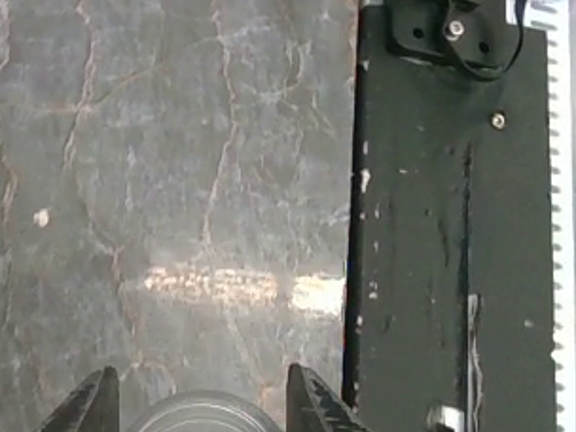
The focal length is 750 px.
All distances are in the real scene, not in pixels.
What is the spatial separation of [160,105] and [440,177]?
5.96 inches

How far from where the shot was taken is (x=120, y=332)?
1.070 ft

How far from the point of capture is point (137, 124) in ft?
1.162

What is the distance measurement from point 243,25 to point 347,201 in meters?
0.104

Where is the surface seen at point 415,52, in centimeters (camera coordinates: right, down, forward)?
(6.6, -8.5, 41.1)

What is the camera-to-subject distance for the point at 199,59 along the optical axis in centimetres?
37.4

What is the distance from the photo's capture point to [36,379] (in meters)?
0.308

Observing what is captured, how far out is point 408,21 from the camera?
0.413m

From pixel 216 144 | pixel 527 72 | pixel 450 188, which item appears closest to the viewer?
pixel 216 144

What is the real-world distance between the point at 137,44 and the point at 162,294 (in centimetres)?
12.3

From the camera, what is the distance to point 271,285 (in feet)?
1.173

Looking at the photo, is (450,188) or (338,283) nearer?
(338,283)

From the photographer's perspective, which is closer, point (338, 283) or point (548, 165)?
point (338, 283)

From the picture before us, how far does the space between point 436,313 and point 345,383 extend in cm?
6.1

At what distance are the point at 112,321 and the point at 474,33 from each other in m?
0.250

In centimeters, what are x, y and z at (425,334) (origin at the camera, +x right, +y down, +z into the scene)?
(6.9, 6.0, 37.9)

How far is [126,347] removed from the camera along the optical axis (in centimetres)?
32.5

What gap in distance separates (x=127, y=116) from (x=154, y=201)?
4.3 cm

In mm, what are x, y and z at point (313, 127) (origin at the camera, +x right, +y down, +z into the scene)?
(12, -44, 387)

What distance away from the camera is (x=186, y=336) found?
1.104 feet

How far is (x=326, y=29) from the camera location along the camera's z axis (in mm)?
404

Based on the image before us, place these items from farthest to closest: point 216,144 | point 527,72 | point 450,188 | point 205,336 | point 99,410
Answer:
point 527,72 > point 450,188 > point 216,144 > point 205,336 > point 99,410
